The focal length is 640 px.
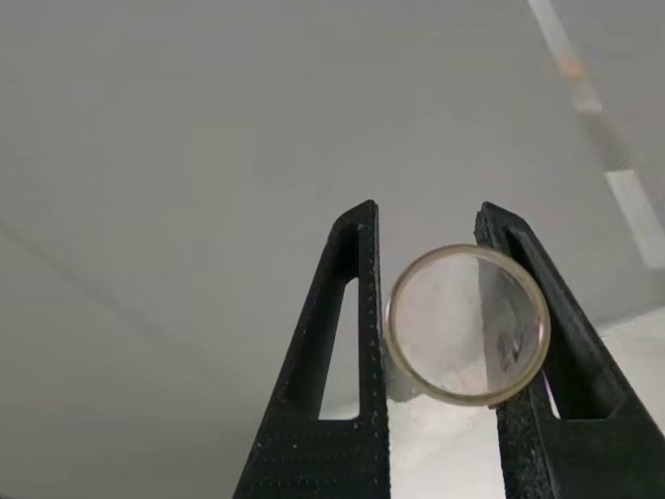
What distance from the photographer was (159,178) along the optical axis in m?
0.458

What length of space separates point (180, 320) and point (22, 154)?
0.640ft

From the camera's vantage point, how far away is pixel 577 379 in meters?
0.089

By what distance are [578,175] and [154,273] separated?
33.8 cm

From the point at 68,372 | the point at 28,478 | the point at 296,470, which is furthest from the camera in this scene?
the point at 28,478

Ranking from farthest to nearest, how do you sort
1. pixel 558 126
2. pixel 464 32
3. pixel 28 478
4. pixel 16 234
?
pixel 28 478 → pixel 16 234 → pixel 558 126 → pixel 464 32

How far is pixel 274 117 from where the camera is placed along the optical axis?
41.0 centimetres

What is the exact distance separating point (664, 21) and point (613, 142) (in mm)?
82

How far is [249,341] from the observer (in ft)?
1.931

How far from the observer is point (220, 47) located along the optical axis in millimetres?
379

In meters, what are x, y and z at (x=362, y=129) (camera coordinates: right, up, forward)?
(0.020, 0.077, 0.410)

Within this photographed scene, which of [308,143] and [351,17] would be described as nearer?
[351,17]

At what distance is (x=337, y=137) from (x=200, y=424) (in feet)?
1.369

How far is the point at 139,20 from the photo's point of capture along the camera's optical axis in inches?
14.66

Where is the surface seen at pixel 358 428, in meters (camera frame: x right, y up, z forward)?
(0.003, -0.023, 0.081)

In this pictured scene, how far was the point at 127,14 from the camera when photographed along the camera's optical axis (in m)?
0.370

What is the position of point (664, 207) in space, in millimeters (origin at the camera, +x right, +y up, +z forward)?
(230, 29, 426)

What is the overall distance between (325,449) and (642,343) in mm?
475

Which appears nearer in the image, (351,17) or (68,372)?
(351,17)

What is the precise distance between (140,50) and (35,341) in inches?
13.72

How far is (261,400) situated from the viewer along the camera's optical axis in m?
0.660

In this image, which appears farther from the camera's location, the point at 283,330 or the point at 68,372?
the point at 68,372

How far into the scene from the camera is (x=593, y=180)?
16.46 inches
